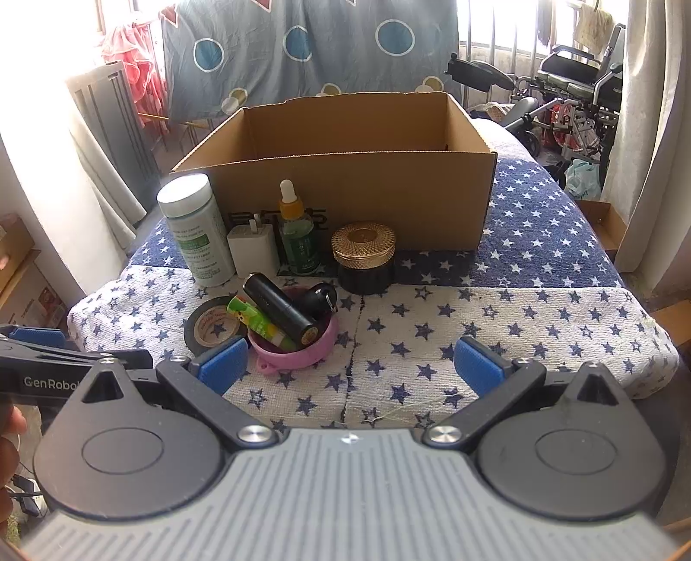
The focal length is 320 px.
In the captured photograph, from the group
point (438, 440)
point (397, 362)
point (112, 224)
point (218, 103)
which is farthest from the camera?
point (218, 103)

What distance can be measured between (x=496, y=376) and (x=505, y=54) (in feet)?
7.064

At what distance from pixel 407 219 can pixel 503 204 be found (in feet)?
0.588

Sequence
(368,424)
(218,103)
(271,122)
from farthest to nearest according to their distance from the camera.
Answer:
1. (218,103)
2. (271,122)
3. (368,424)

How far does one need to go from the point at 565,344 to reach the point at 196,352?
1.086ft

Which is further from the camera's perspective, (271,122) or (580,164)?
(580,164)

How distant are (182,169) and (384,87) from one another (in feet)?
5.595

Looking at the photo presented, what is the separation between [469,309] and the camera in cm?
28.0

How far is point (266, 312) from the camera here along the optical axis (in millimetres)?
252

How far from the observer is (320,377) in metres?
0.246

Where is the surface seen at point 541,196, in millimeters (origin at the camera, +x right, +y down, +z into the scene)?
(282, -101, 407)

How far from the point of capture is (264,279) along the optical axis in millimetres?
269

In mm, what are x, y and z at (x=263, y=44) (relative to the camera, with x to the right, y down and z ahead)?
(-492, -1265, 1498)

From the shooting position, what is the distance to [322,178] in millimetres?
289

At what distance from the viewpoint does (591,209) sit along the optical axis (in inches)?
40.95

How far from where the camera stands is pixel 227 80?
5.354 ft

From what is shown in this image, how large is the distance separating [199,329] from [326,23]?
180.3cm

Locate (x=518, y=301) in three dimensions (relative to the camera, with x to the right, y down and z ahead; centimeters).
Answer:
(16.2, 3.5, 28.0)

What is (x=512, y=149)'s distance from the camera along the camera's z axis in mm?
527

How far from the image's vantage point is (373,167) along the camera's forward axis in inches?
10.87

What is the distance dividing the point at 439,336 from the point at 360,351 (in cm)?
6.8

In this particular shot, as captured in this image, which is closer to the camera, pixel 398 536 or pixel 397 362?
pixel 398 536

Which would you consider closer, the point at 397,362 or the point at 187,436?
the point at 187,436
